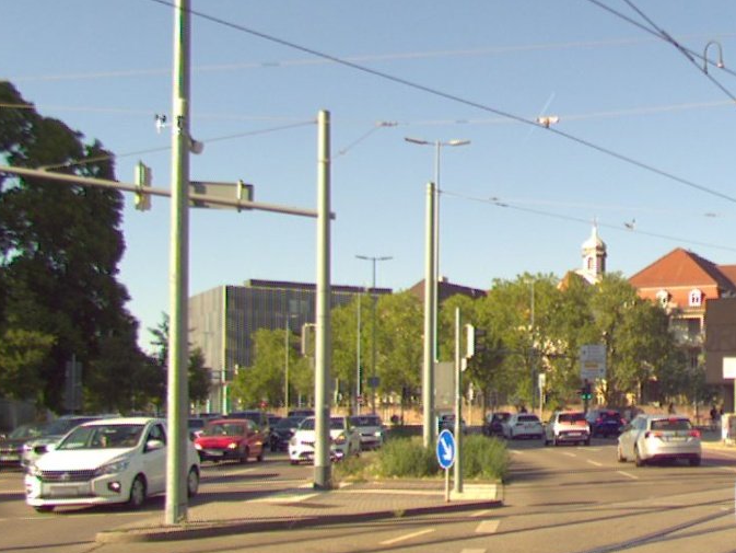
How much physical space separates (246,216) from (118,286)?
42.7 m

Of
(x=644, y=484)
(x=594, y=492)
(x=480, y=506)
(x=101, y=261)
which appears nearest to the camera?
(x=480, y=506)

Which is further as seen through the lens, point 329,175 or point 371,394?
point 371,394

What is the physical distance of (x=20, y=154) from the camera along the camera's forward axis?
229ft

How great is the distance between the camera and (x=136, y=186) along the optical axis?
75.2ft

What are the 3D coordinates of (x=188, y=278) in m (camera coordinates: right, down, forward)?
(-2.20, 0.07, 15.03)

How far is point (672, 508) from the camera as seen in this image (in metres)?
18.3

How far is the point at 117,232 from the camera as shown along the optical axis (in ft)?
215

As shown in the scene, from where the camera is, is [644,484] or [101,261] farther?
[101,261]

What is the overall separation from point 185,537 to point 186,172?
14.9 feet

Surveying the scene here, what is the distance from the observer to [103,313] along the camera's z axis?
63780 mm

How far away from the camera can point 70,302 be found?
62.0 metres

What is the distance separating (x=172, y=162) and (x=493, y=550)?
20.7ft

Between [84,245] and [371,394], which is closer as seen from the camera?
[84,245]

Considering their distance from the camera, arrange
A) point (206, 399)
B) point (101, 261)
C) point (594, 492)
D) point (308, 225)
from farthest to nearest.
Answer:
point (206, 399), point (101, 261), point (594, 492), point (308, 225)

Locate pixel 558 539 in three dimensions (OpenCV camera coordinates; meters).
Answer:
(2.41, 3.27, 13.70)

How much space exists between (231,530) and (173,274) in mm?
3257

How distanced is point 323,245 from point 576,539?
10088 mm

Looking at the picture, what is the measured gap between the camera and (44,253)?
61.1 m

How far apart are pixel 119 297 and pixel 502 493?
145 ft

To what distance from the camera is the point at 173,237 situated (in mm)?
14862

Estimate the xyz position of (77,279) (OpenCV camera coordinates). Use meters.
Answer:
(-14.37, 0.39, 61.24)

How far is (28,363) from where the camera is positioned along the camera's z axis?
41085 millimetres
